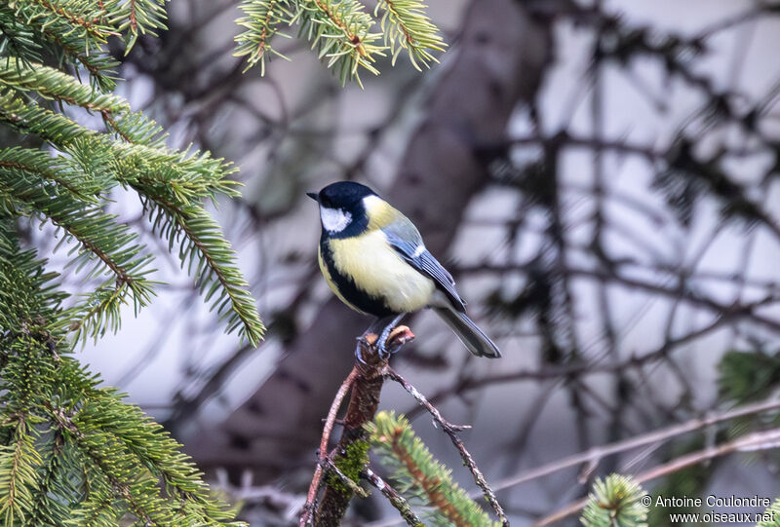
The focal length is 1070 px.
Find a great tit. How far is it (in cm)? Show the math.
Pixel: (387, 265)
Edges: (307, 193), (496, 357)
Span in pixels = √((496 − 307)² + (357 − 193)²) = 250 px
Physical span ≈ 14.9 cm
Depth = focal length × physical span ÷ span in pixels = 1070 × 14.9 ÷ 250 = 63.8 cm
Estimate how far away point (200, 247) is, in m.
0.50
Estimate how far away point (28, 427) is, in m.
0.46
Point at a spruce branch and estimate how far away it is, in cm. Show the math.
Pixel: (455, 441)
Edges: (389, 367), (508, 523)
Span in pixels = √((508 − 389)² + (523 − 367)²) = 196 px
Physical span ≈ 8.4 cm
Depth = focal length × physical span ÷ span in pixels = 1070 × 8.4 ÷ 196 = 45.9 cm
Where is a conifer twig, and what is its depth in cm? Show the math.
Pixel: (352, 425)
Edges: (315, 524), (399, 325)
Span in pixels = √((399 − 315)² + (524 − 325)²) = 216 px
Physical span ≈ 10.3 cm
Depth = focal length × physical span ÷ span in pixels = 1070 × 10.3 ÷ 216 = 51.0 cm
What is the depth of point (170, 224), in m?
0.50
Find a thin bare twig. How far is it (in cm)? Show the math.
Pixel: (324, 447)
Edges: (302, 525), (353, 367)
Span in pixels = √((353 − 302)² + (525 − 367)²) = 166 px
Physical span ≈ 7.2 cm
Depth = focal length × physical span ÷ span in pixels = 1070 × 7.2 ÷ 166 = 46.4 cm
